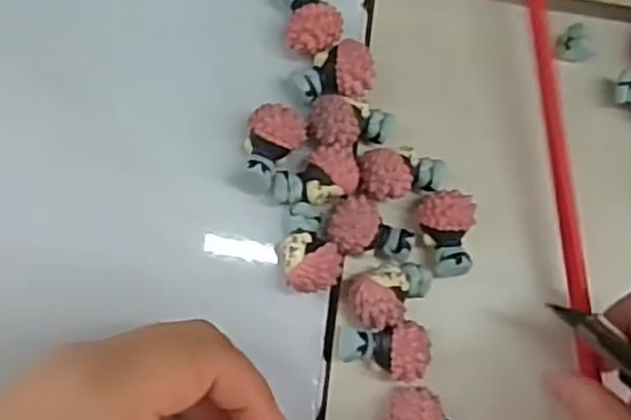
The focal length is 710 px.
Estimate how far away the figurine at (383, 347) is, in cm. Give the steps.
Edges: (335, 351), (430, 351)
Physical size ≈ 3.2 cm
Size in the image = 430 − 335 = 95 px
Depth = focal length × physical size ÷ size in the image = 710 × 3.2 ÷ 95 = 23.9 cm
